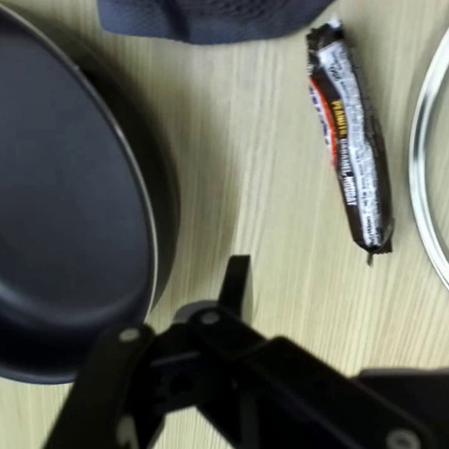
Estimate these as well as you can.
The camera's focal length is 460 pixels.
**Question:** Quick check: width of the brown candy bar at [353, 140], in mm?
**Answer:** 32mm

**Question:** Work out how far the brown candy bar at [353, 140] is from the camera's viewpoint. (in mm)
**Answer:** 253mm

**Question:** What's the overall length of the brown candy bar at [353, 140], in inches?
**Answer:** 5.3in

